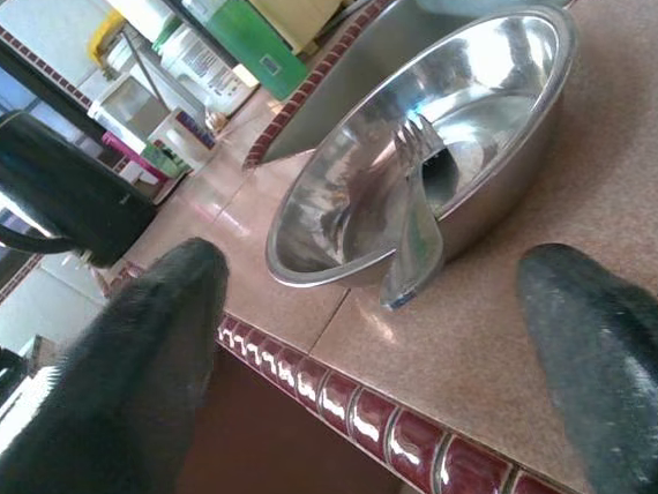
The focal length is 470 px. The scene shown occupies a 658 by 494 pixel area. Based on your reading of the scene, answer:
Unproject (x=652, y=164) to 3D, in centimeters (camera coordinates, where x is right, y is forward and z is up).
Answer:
(8.6, 11.9, 2.2)

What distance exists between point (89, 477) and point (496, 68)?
0.614 feet

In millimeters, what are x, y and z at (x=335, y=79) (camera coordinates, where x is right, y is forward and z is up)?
(8, 603, 220)

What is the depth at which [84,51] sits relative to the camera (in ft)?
3.45

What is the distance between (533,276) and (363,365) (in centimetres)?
7.6

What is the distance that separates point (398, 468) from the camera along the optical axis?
124 mm

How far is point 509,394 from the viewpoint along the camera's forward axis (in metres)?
0.11

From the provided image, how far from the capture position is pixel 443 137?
0.696 feet

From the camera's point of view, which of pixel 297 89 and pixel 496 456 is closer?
pixel 496 456

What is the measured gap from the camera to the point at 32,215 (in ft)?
2.35

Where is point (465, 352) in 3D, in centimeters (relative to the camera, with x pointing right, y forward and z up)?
(3.6, 12.3, -2.8)

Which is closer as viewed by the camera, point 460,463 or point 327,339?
point 460,463

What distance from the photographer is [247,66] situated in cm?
61.3

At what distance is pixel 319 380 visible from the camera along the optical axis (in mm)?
168

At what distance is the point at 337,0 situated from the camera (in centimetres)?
68.6

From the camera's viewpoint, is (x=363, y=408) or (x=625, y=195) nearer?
(x=625, y=195)

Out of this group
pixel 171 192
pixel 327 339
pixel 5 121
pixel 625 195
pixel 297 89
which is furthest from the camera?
pixel 171 192

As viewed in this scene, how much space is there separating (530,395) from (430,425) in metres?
0.03

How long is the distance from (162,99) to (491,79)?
0.96 meters

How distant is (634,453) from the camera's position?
0.06 m

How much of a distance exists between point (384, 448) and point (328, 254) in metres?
0.10

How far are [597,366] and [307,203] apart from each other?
18.0 centimetres

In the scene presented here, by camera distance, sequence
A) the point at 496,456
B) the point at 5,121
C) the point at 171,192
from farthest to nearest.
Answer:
the point at 171,192
the point at 5,121
the point at 496,456
